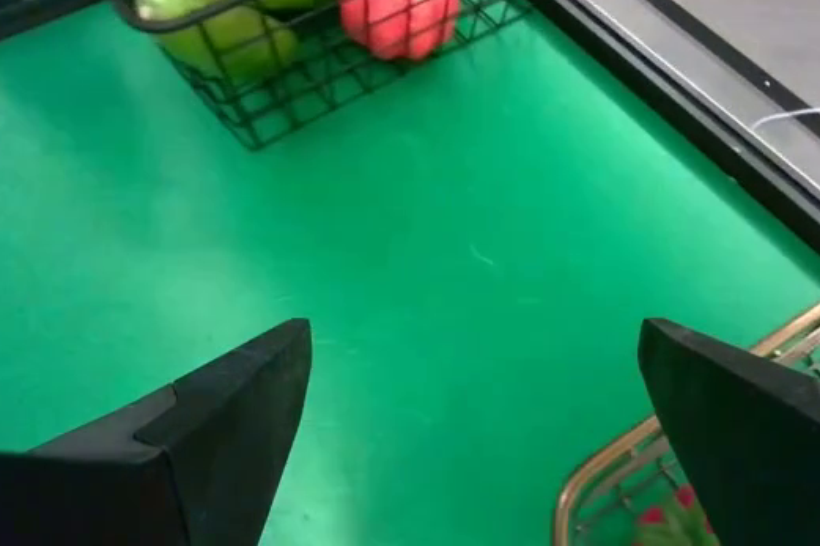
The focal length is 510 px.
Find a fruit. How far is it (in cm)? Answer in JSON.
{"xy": [398, 11], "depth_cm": 30.2}
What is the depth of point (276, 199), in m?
0.323
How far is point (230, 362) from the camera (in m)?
0.082
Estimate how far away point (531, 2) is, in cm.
39.9
